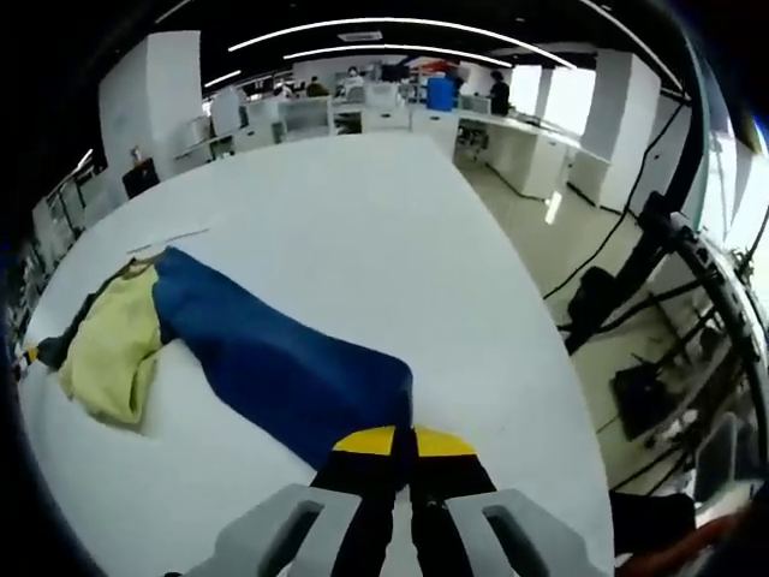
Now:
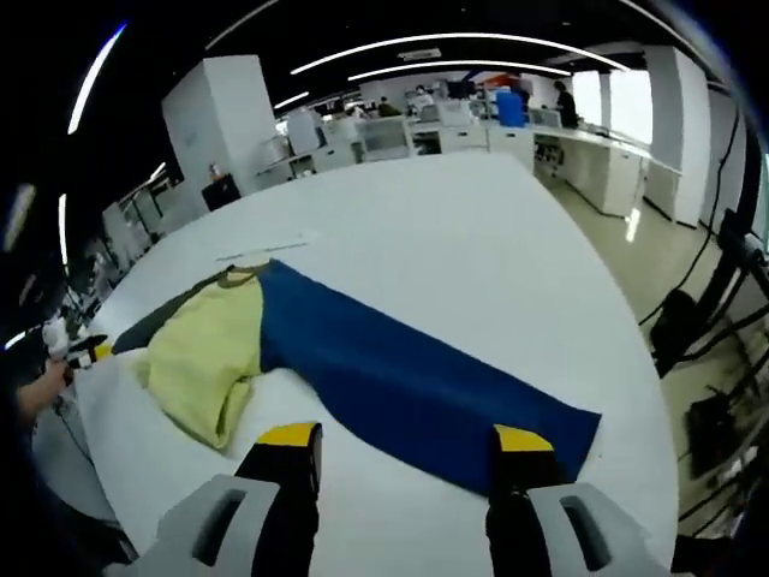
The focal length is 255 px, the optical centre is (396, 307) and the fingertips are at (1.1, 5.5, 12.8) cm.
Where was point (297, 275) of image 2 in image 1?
[191, 261]
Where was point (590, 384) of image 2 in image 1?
[497, 368]
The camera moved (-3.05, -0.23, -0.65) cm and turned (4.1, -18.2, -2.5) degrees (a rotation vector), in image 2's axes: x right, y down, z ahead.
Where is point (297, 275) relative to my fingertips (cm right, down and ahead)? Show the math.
In image 1: (191, 261)
Lens distortion: too large to triangulate
Depth by eye: about 32.1 cm
Right of the camera: about -13.3 cm
Down from the camera: about -4.2 cm
From the fingertips = (right, down, depth) - fingertips = (-13.3, -4.2, 32.1) - (1.1, 5.5, 12.8) = (-14.4, -9.7, 19.3) cm
Between the fingers? no
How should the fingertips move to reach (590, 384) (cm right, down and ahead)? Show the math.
In image 1: (497, 368)
Lens distortion: too large to triangulate
Depth by eye: about 14.7 cm
Right of the camera: about 14.8 cm
Down from the camera: about 5.9 cm
From the fingertips = (right, down, depth) - fingertips = (14.8, 5.9, 14.7) - (1.1, 5.5, 12.8) = (13.7, 0.4, 1.9) cm
Between the fingers? no
